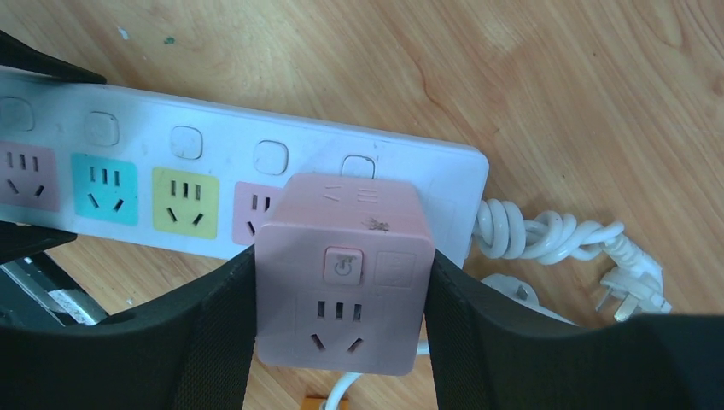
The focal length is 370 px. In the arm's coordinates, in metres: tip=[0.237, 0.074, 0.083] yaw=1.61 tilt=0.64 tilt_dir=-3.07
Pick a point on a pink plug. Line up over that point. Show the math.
Pink plug: at (345, 247)
Where the gripper would land: (344, 251)
Offset right in the picture ≈ 0.002 m
Offset up in the picture ≈ 0.011 m
Picture right, in the arm's axes = (cos(yaw), sin(yaw)) = (cos(1.61), sin(1.61)) = (-0.039, 0.999)
Picture up, in the arm's axes = (-sin(yaw), cos(yaw)) = (-0.999, -0.039)
Move = offset right × picture right + offset up × picture up = 0.002 × (-0.039, 0.999) + 0.011 × (-0.999, -0.039) = (-0.011, 0.002) m
Goal = tip + move = (0.237, 0.074) + (-0.011, 0.002) = (0.226, 0.076) m
Distance to move = √((-0.011)² + 0.002²) = 0.011 m
Already lined up (within 0.02 m)? 0.011 < 0.02, so yes
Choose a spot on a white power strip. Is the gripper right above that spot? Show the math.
White power strip: at (137, 166)
Where the gripper would land: (344, 251)
Offset right in the picture ≈ -0.103 m
Offset up in the picture ≈ 0.029 m
Picture right, in the arm's axes = (cos(yaw), sin(yaw)) = (cos(1.61), sin(1.61)) = (-0.039, 0.999)
Picture up, in the arm's axes = (-sin(yaw), cos(yaw)) = (-0.999, -0.039)
Move = offset right × picture right + offset up × picture up = -0.103 × (-0.039, 0.999) + 0.029 × (-0.999, -0.039) = (-0.025, -0.104) m
Goal = tip + move = (0.237, 0.074) + (-0.025, -0.104) = (0.212, -0.030) m
Distance to move = √((-0.025)² + (-0.104)²) = 0.107 m
Lined up (within 0.02 m)? 0.107 ≥ 0.02, so no
